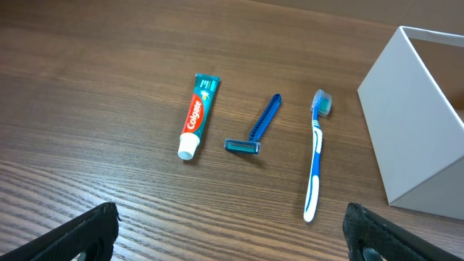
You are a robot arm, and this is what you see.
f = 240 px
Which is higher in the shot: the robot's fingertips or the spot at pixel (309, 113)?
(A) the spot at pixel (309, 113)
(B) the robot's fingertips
(A)
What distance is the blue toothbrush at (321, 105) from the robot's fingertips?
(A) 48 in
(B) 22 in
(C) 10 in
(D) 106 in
(C)
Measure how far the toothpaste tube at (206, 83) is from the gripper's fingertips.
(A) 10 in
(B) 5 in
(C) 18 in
(A)
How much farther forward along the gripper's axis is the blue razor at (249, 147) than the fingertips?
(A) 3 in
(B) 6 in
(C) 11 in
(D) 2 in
(B)
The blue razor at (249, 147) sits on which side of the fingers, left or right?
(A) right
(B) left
(A)
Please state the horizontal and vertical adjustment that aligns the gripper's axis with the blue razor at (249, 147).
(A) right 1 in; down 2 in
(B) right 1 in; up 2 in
(A)
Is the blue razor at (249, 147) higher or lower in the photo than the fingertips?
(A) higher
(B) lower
(A)
